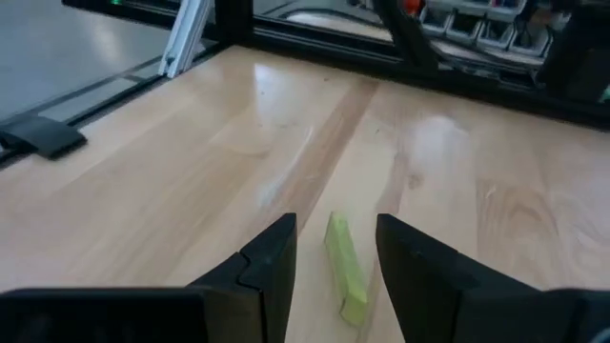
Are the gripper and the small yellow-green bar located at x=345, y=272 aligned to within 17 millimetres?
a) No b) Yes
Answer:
a)
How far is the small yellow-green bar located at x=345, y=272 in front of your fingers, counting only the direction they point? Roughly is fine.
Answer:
12 millimetres.
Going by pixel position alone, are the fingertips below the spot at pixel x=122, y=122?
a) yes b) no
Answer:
a)
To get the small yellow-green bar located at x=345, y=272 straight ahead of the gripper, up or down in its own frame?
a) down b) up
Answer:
a)
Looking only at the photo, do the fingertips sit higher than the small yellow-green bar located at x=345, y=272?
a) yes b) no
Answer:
a)
